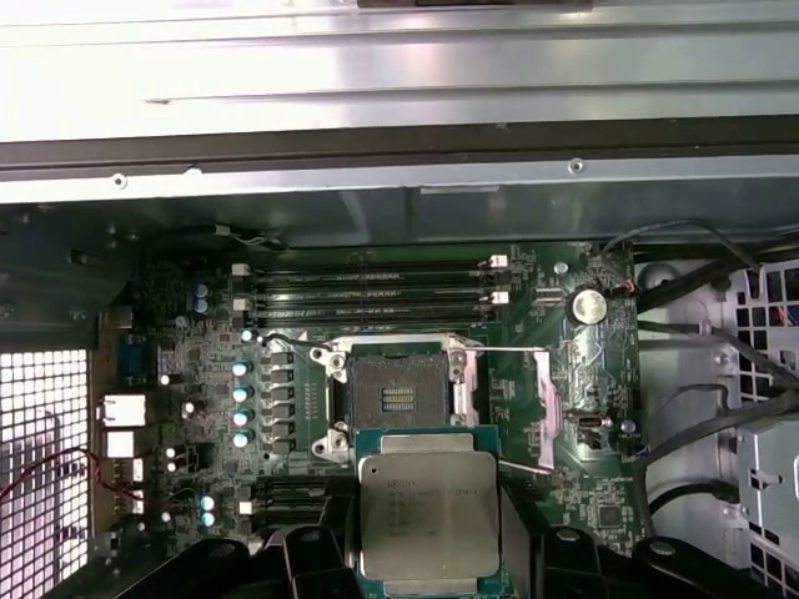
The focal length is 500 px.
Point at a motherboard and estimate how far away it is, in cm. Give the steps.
Position in the image: (279, 362)
Endpoints: (147, 398), (639, 398)
Span in the image = 639 - 147 = 492 px
Physical span ~ 28.3 cm
Distance = focal length * physical span / span in the image = 500 * 28.3 / 492 = 28.8 cm
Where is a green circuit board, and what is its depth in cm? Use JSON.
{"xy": [320, 296], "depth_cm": 29.5}
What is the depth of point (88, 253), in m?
0.219
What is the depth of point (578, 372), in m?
0.291
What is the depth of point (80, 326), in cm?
24.2
